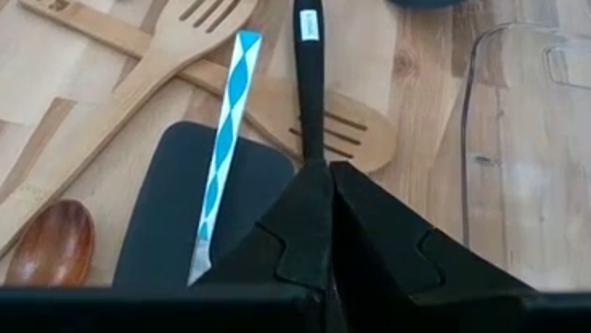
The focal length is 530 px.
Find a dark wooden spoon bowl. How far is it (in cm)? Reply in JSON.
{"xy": [52, 256], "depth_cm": 27.1}
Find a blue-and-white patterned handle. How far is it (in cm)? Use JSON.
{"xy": [249, 39], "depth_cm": 30.3}
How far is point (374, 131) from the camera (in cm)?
34.3
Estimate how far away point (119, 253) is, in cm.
29.0
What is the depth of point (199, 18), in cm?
38.6
